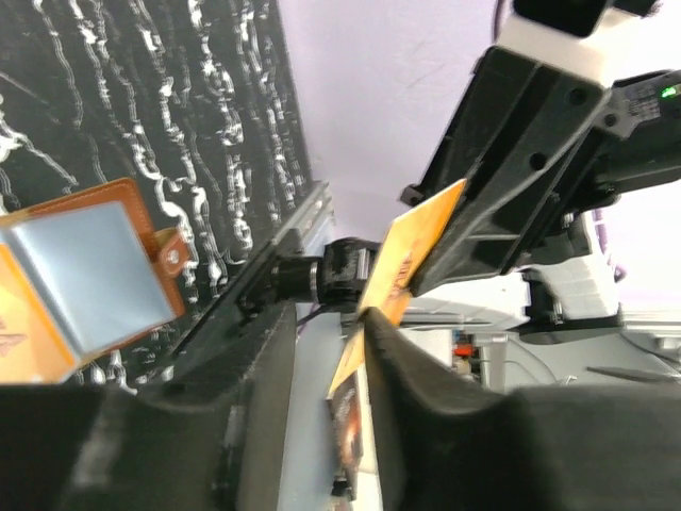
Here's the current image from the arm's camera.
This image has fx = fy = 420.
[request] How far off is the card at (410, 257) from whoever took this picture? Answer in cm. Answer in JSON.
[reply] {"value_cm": 15.9}
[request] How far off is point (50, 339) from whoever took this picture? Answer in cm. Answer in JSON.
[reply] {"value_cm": 23.8}
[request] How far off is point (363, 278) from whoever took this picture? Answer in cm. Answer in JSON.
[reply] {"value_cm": 49.3}
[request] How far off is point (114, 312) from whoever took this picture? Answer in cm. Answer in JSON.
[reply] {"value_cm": 26.1}
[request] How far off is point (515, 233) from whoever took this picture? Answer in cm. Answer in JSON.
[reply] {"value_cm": 20.7}
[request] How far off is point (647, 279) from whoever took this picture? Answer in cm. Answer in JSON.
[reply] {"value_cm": 72.0}
